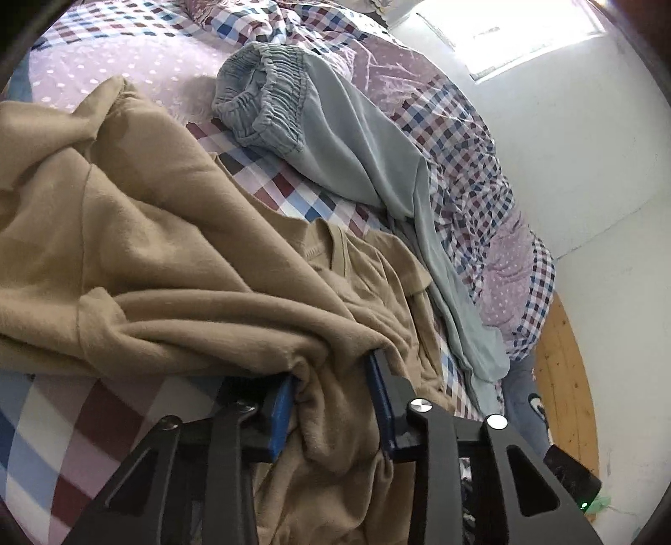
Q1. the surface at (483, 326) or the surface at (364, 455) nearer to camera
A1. surface at (364, 455)

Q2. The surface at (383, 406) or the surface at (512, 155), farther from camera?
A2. surface at (512, 155)

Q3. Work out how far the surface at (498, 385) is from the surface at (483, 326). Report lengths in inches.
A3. 10.7

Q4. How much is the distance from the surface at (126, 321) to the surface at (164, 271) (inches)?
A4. 0.9

